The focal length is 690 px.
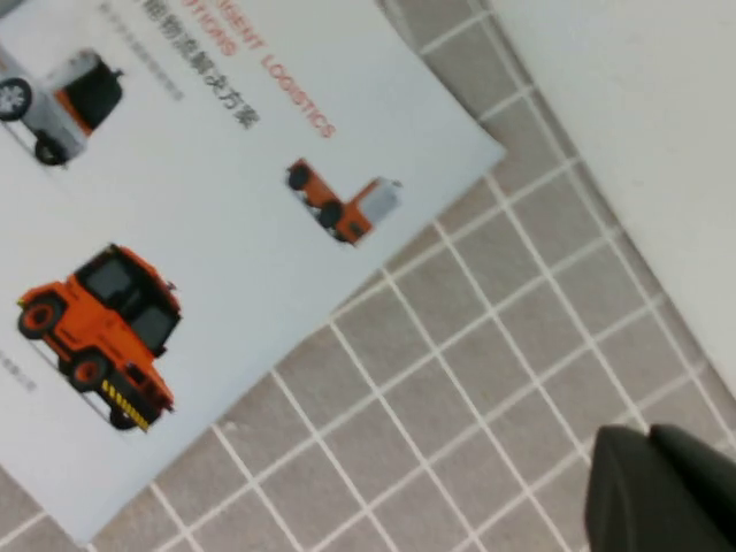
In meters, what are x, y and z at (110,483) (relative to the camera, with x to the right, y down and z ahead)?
(-0.123, 0.093, 0.341)

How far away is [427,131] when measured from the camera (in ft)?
1.270

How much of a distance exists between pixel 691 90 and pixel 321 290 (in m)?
0.205

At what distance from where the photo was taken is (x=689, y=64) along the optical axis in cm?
32.1

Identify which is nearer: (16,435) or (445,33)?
(16,435)

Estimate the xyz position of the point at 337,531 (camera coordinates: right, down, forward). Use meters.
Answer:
(-0.013, 0.126, 0.368)

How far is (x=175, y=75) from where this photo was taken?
0.354m

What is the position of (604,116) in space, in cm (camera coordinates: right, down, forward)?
(13.4, -9.8, 38.4)

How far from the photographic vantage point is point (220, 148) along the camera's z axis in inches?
14.13

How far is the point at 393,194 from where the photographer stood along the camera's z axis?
38.1cm

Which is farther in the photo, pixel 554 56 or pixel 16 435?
pixel 554 56

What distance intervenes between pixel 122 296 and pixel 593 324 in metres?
0.264

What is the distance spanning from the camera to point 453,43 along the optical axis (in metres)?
0.393

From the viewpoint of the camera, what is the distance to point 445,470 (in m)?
0.383

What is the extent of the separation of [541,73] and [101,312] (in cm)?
27.6

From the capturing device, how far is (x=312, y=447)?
36.7cm

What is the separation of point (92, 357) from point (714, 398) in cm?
35.8

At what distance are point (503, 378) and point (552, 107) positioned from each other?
0.161m

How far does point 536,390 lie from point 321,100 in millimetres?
203

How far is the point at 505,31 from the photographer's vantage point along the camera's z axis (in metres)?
0.399

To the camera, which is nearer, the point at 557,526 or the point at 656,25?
the point at 656,25
